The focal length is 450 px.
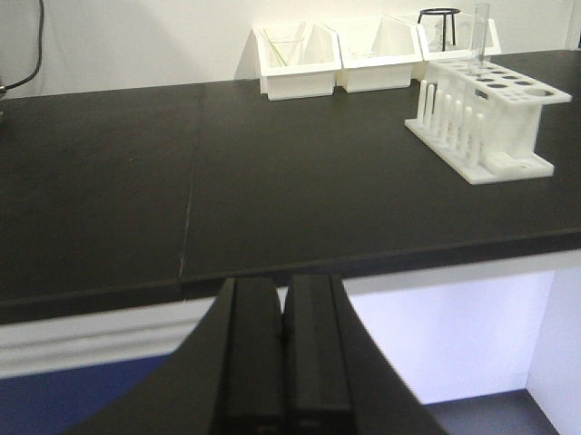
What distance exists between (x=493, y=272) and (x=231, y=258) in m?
0.262

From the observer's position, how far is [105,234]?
19.03 inches

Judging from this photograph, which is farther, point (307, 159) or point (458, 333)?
point (458, 333)

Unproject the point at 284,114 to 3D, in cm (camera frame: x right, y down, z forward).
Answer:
(0.8, -15.2, 80.8)

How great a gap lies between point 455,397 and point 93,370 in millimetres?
967

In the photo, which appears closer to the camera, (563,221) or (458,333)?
(563,221)

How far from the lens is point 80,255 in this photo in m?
0.453

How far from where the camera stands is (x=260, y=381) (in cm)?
8.1

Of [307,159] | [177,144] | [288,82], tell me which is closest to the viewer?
[307,159]

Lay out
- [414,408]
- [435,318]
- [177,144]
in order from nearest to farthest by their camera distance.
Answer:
[414,408]
[177,144]
[435,318]

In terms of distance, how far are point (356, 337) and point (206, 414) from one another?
0.118 ft

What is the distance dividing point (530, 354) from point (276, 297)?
120.2 centimetres

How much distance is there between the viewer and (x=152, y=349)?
459 millimetres

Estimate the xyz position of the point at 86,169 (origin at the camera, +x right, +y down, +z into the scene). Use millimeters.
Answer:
(-277, -40, 643)

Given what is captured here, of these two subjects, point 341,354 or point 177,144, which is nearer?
point 341,354

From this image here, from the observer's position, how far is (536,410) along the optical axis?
1.099 meters

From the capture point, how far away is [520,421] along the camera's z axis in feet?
3.530

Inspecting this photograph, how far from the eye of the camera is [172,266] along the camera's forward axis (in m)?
0.425

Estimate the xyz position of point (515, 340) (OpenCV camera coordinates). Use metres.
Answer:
(0.551, 0.334, 1.053)

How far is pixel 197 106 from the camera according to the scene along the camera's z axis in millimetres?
890

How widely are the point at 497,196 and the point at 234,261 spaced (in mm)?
301

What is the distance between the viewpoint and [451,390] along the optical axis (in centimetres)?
110.6

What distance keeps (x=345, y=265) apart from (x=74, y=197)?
1.178ft
